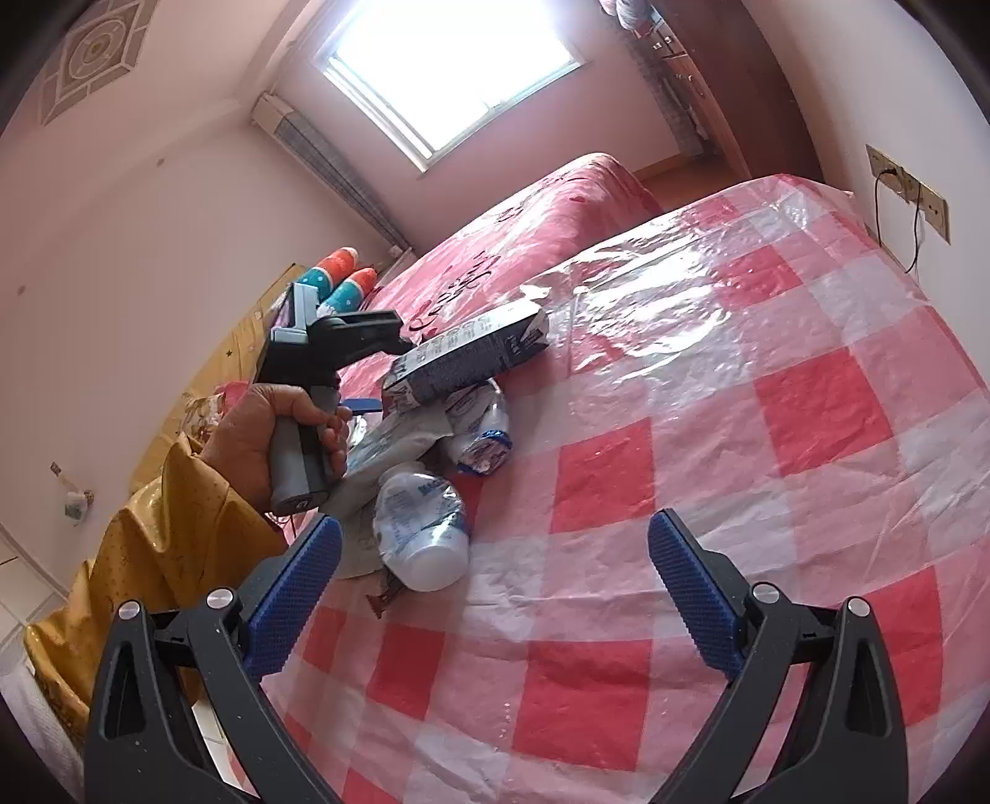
- Suppose the robot wants the red-and-white checked plastic cloth seen at (x=712, y=396) dead centre in its view. Should it rotate the camera right or left?
- right
- To hold on to the red-and-white checked plastic cloth seen at (x=712, y=396) for as long as possible while panning, which way should the camera go, left or right?
- right
